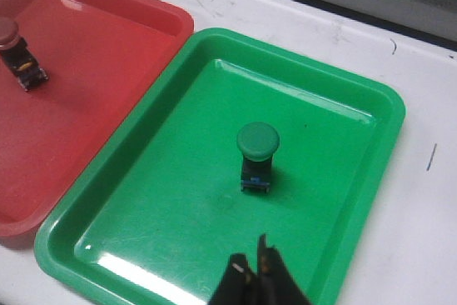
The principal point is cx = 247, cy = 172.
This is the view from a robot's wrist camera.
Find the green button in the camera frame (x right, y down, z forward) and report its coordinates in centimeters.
(1.0, -2.8, 35.9)
